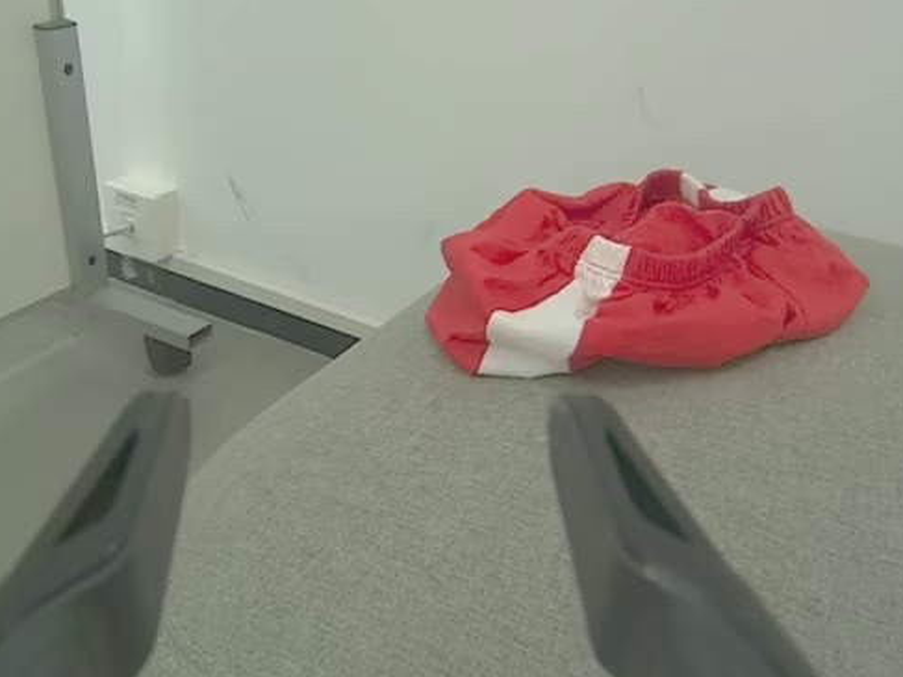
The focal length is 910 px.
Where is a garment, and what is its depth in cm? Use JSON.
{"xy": [646, 273], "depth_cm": 38.0}
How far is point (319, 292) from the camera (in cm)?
103.8
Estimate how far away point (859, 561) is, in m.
0.28
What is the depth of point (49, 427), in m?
0.95
